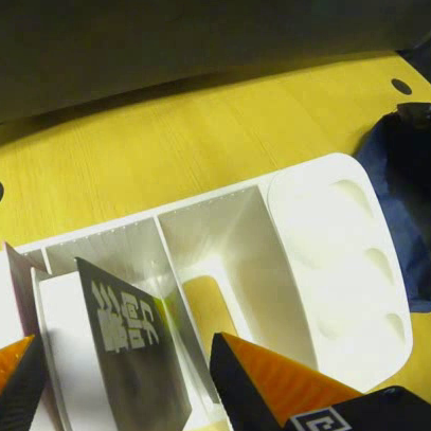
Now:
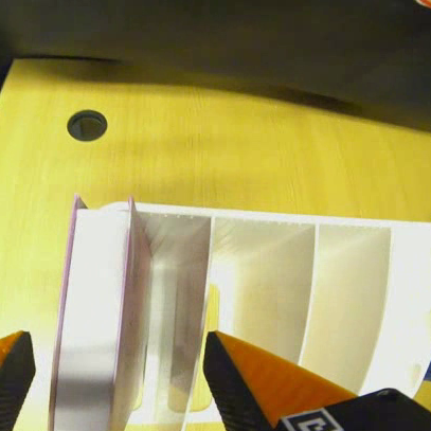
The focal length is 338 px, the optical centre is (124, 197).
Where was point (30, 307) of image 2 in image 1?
out of view
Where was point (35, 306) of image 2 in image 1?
out of view
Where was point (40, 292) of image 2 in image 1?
out of view
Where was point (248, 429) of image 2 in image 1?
on the gripper
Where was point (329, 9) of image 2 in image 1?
out of view
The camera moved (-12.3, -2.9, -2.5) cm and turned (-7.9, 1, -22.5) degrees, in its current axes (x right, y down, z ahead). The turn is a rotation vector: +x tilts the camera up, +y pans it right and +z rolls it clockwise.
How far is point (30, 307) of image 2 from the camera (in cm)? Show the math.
In image 1: out of view, so can't triangulate
Estimated depth ≈ 36.2 cm
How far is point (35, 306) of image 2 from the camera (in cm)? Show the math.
In image 1: out of view, so can't triangulate
Estimated depth ≈ 36.3 cm
